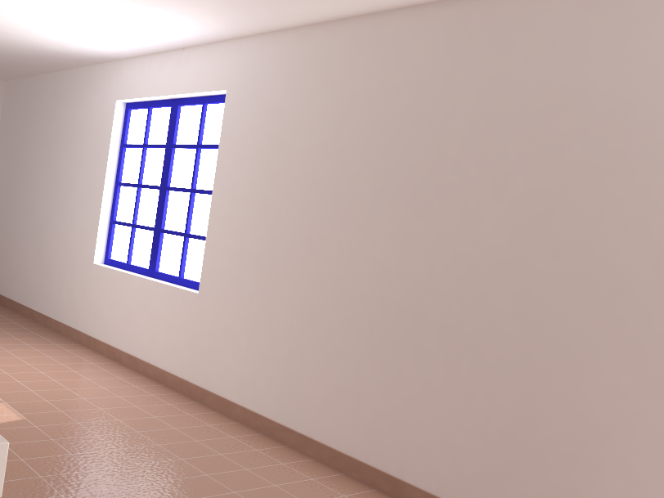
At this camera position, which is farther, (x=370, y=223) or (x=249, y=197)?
(x=249, y=197)

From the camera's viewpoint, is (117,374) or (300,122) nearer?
(300,122)

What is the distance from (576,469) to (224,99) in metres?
3.51

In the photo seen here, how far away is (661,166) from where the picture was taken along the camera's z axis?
277 cm

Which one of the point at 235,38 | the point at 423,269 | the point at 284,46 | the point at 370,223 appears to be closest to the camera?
the point at 423,269

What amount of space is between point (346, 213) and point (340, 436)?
1215 millimetres

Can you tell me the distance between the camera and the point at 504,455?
317 centimetres

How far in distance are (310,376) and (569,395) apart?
161cm

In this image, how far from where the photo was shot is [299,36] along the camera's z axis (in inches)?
177

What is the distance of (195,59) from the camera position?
540cm

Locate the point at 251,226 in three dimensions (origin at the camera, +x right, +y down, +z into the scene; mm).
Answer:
(-520, -148, 4688)

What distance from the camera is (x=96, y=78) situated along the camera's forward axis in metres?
6.65

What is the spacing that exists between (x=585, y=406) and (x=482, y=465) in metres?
0.59

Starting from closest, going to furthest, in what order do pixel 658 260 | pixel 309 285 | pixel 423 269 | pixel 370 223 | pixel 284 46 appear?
pixel 658 260, pixel 423 269, pixel 370 223, pixel 309 285, pixel 284 46

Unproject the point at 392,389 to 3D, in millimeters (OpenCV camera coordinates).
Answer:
(304, 711, 3678)

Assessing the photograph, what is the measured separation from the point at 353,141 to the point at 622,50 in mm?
1563

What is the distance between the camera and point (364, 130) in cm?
399

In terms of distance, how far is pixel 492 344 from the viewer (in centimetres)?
326

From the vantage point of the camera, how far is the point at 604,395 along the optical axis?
286 centimetres

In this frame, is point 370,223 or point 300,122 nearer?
point 370,223

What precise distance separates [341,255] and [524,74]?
140 cm

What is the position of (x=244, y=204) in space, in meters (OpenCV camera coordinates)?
(-0.57, -0.29, 4.76)

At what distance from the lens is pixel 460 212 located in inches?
136
